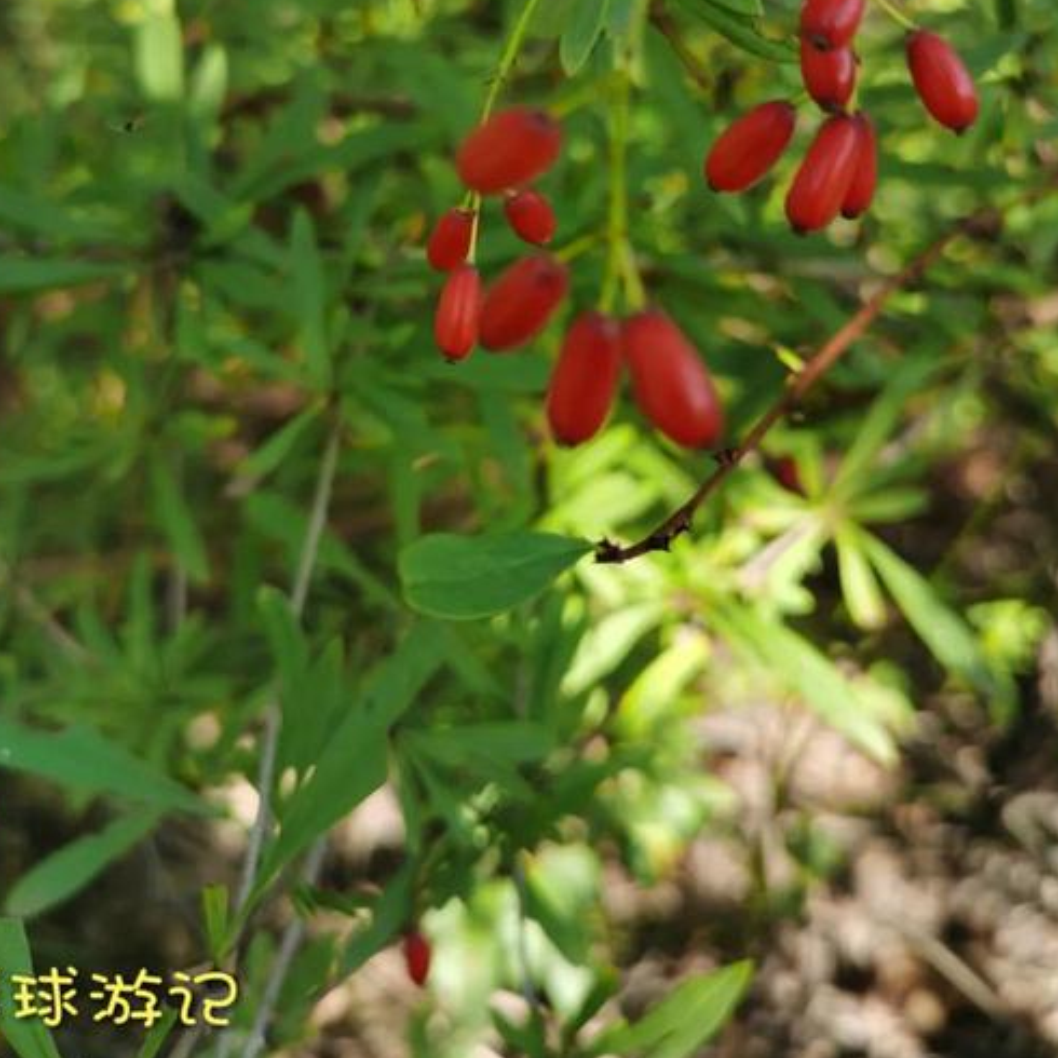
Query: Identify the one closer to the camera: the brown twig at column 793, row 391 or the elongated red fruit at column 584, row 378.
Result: the elongated red fruit
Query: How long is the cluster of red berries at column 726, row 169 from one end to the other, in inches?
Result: 1.7 inches
